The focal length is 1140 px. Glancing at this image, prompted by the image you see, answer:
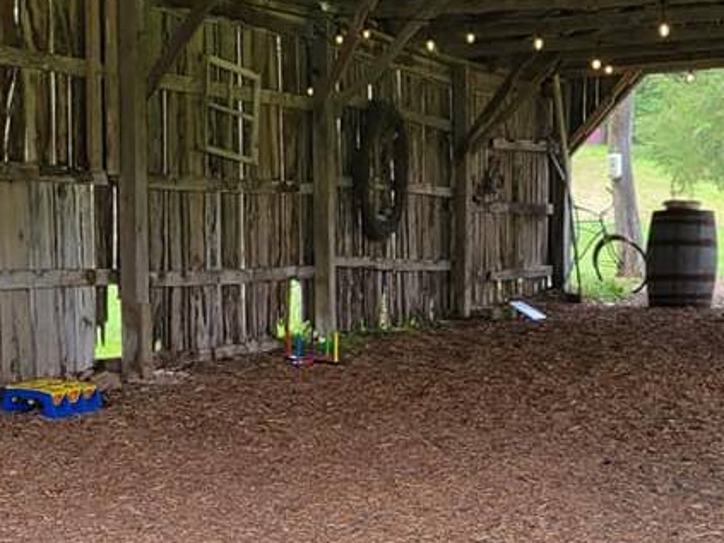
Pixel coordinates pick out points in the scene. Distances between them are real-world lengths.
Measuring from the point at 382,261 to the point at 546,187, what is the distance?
14.1 ft

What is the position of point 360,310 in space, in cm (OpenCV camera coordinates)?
(-1, 35, 1019)

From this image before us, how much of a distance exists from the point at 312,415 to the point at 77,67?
2603 mm

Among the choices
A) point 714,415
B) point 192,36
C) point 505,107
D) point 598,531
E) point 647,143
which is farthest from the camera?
point 647,143

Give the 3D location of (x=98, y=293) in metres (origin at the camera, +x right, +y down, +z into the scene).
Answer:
(-1.68, 0.14, 7.32)

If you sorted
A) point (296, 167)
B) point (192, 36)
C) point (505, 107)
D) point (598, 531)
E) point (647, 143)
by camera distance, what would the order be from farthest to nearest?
point (647, 143) > point (505, 107) > point (296, 167) > point (192, 36) > point (598, 531)

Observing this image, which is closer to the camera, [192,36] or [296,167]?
[192,36]

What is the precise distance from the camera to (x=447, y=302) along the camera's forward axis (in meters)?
11.8

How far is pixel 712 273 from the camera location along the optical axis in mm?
12239

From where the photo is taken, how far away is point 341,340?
31.4 feet

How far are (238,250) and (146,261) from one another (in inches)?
48.4

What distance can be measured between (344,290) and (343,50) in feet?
6.92

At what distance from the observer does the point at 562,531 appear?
13.8ft

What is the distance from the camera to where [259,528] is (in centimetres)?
430

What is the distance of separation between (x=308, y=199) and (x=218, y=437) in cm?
388

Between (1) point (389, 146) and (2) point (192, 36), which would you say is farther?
(1) point (389, 146)

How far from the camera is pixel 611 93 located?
14.3 metres

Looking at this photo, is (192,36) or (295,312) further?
(295,312)

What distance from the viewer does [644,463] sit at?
5.26 m

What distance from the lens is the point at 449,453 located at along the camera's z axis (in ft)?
18.1

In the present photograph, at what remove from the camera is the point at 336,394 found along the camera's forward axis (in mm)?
7107

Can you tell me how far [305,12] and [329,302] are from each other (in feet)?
7.83

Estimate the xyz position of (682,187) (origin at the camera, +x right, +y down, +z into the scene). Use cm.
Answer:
(685, -180, 2409)
